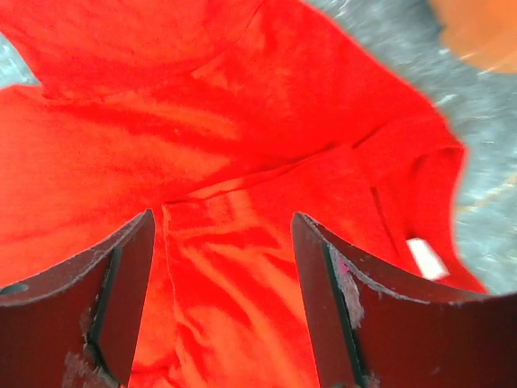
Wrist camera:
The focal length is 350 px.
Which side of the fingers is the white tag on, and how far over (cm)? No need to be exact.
right by 14

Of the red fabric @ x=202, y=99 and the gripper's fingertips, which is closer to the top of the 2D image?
the red fabric @ x=202, y=99

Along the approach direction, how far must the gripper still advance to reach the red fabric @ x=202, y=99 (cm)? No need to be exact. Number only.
14

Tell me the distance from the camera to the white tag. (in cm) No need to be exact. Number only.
23

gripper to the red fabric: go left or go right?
left

